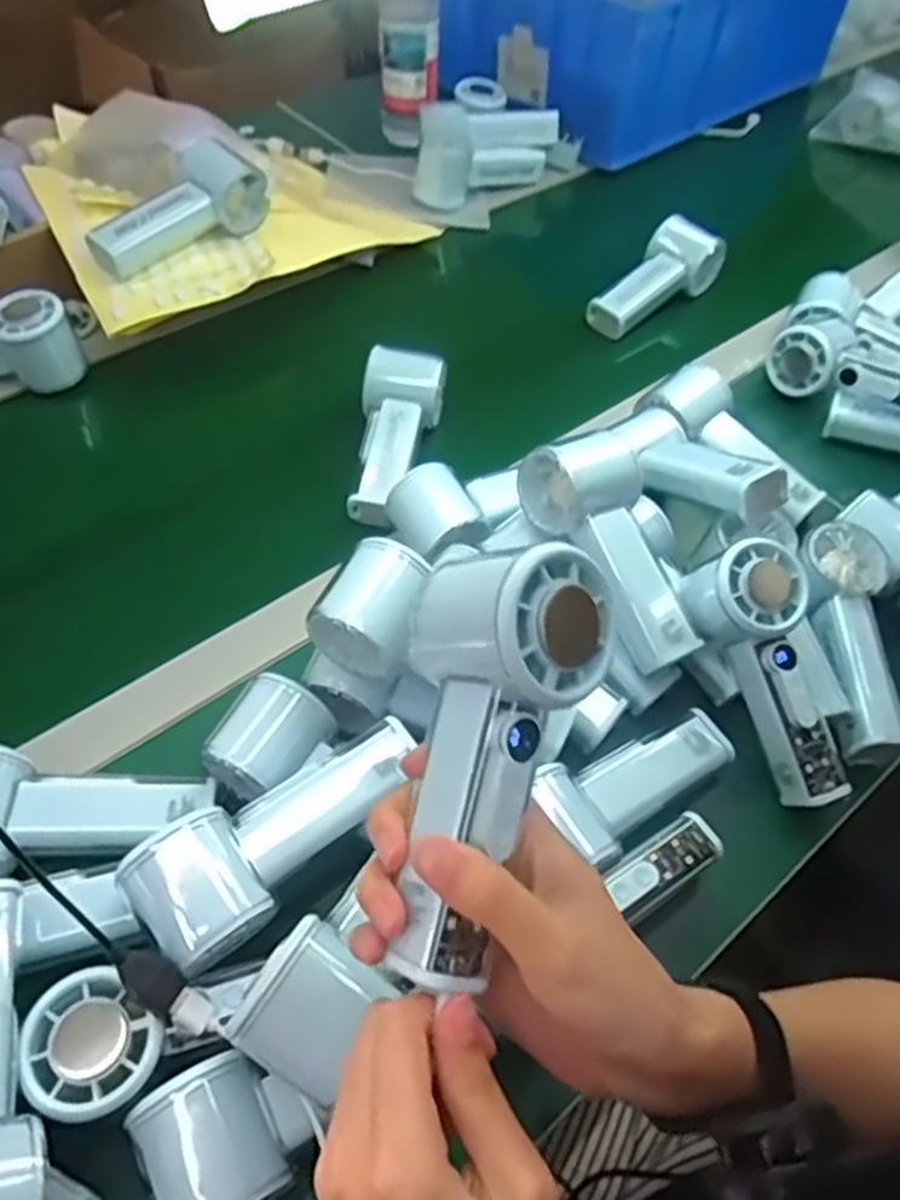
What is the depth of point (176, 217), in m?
0.658
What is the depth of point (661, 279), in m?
0.739
